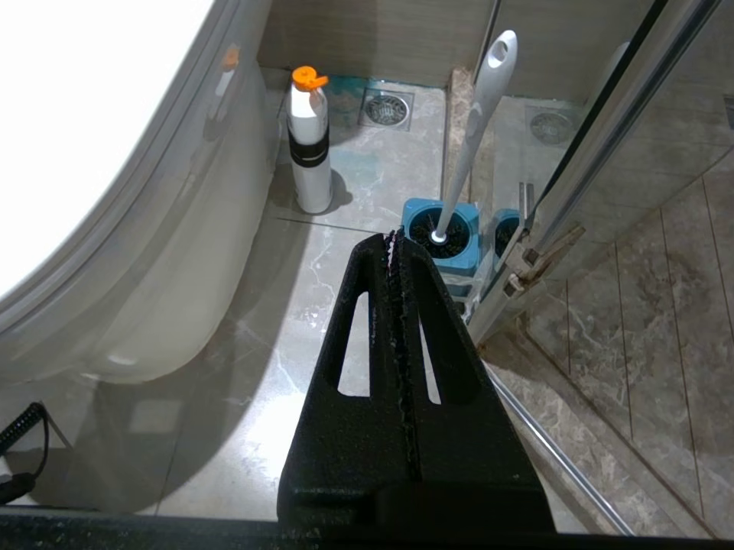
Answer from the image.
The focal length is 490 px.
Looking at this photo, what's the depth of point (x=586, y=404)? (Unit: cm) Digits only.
69.6
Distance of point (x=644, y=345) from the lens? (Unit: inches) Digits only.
28.9
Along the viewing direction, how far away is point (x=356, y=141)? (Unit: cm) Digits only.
90.7
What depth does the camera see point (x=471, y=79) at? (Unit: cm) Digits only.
92.0
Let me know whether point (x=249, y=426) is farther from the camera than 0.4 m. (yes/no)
Yes
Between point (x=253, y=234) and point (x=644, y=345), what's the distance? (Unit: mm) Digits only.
626
